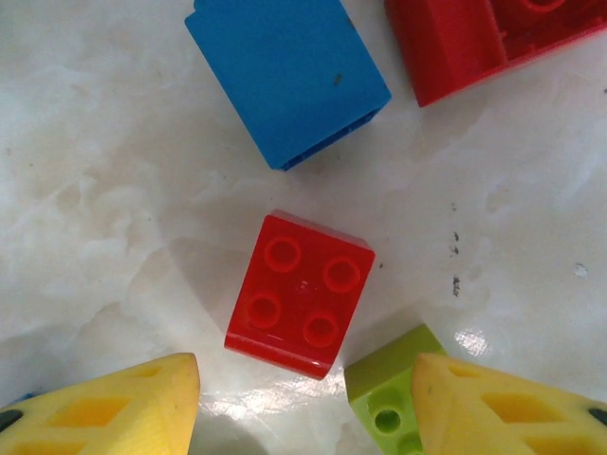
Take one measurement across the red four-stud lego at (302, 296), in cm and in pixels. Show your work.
Physical size ≈ 3.1 cm
Edge pixels: (245, 276), (353, 314)
Apparent size = √((353 − 245)² + (314 − 276)²) = 114 px
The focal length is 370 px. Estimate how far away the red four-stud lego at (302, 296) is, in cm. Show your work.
Distance = focal length × physical size ÷ apparent size = 370 × 3.1 ÷ 114 = 10.1 cm
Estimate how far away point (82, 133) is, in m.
0.116
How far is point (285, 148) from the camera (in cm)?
8.5
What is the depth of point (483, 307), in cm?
12.1
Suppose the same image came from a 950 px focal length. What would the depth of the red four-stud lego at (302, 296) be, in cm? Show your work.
Distance = focal length × physical size ÷ apparent size = 950 × 3.1 ÷ 114 = 25.8 cm
